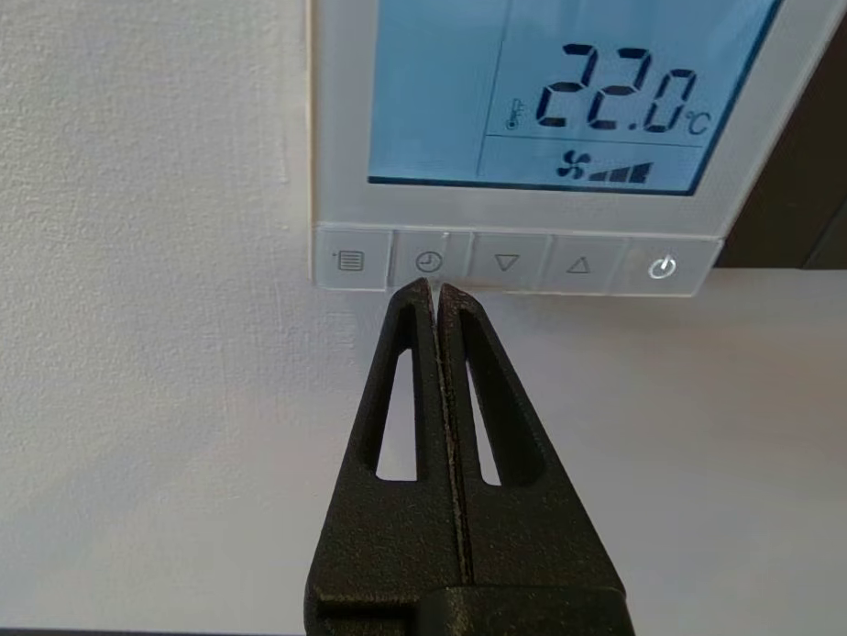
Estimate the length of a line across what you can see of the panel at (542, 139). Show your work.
Actual size ≈ 8.6 cm
Edge pixels: (312, 139), (776, 139)
Size in the image = 776 − 312 = 464 px
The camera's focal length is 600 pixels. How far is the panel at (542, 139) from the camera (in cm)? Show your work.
Depth = focal length × actual size ÷ size in the image = 600 × 8.6 ÷ 464 = 11.1 cm
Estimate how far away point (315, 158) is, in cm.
10.6
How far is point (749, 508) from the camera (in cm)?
22.6
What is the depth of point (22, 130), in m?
0.113
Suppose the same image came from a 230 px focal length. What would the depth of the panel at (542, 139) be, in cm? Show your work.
Depth = focal length × actual size ÷ size in the image = 230 × 8.6 ÷ 464 = 4.3 cm
